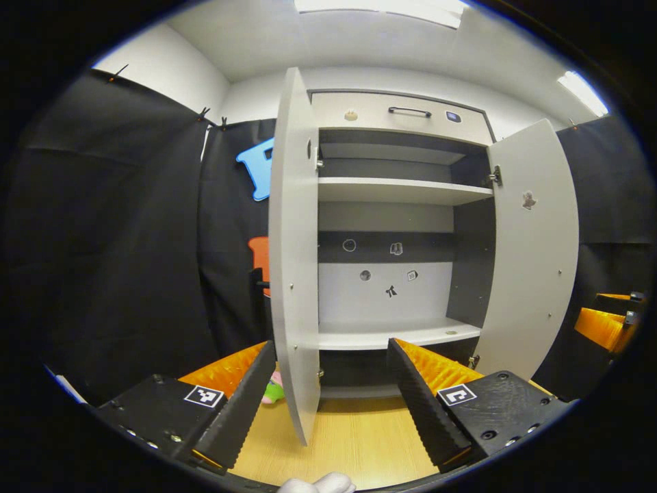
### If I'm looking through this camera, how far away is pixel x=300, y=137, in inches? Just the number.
10.7

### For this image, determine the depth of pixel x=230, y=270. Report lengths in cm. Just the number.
89.7

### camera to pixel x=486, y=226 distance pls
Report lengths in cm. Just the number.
48.2

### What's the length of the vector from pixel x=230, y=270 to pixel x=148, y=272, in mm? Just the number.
375

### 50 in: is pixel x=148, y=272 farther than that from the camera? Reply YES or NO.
NO

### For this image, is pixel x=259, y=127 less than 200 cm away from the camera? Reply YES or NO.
YES

